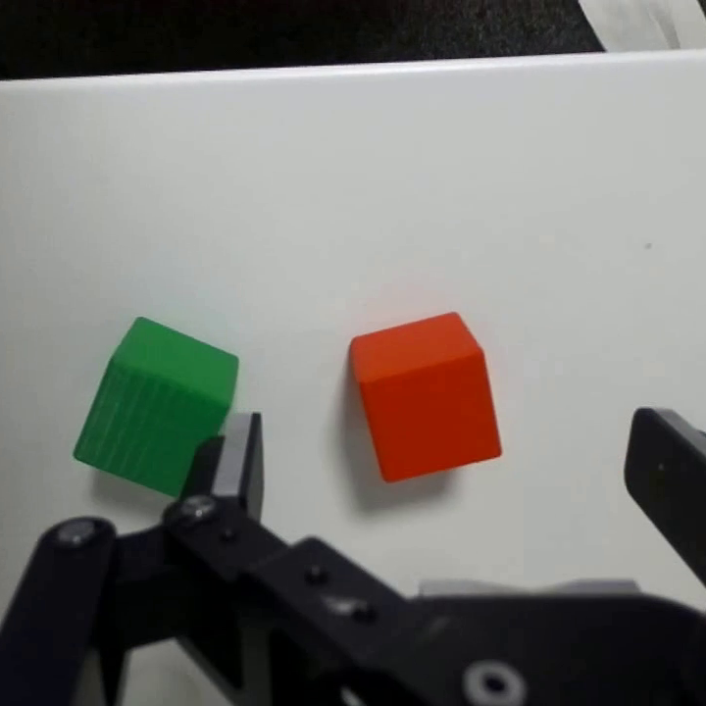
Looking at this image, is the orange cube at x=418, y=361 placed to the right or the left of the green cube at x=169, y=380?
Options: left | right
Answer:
right
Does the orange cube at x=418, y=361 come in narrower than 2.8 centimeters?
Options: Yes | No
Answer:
No
